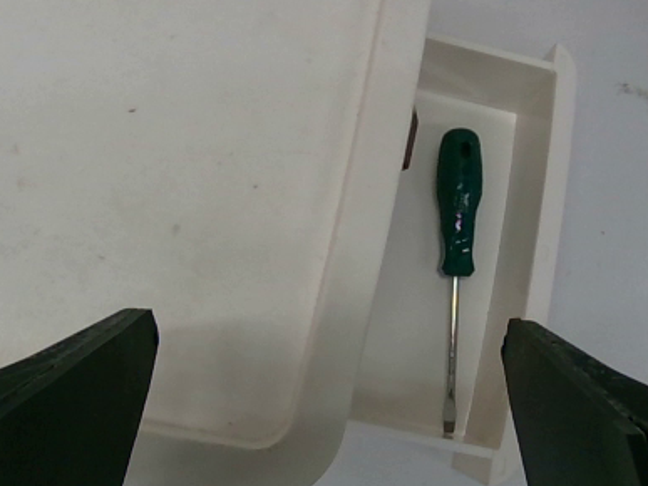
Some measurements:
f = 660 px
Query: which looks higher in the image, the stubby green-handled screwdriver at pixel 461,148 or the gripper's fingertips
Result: The stubby green-handled screwdriver at pixel 461,148
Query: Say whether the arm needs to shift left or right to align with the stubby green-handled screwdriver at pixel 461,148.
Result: Right
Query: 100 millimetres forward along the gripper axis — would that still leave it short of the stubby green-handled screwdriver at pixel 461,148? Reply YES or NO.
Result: YES
